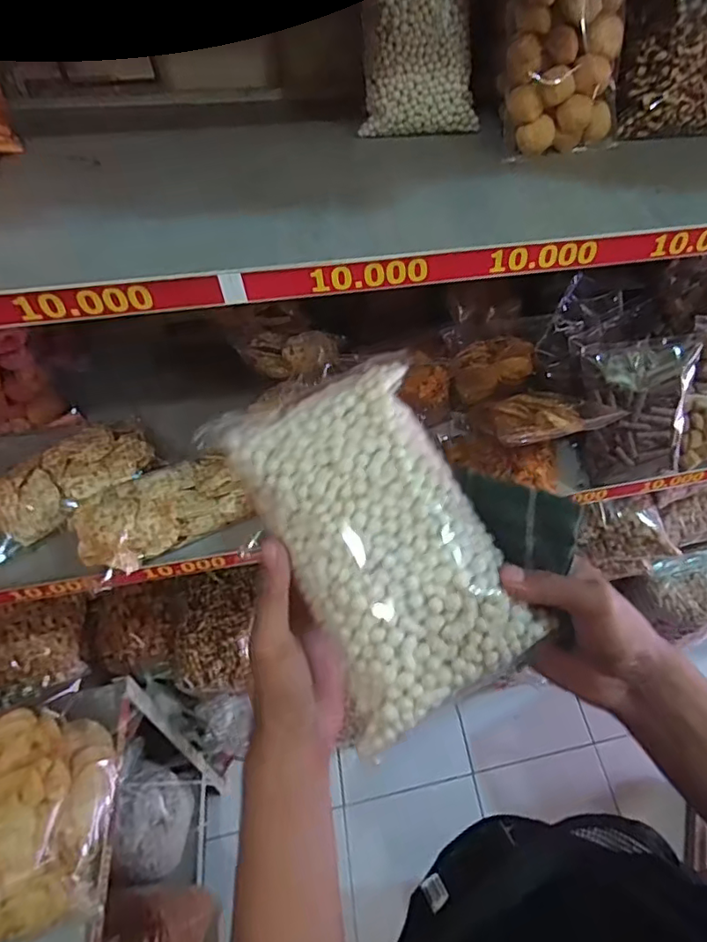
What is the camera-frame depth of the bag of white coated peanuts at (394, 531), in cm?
32.8
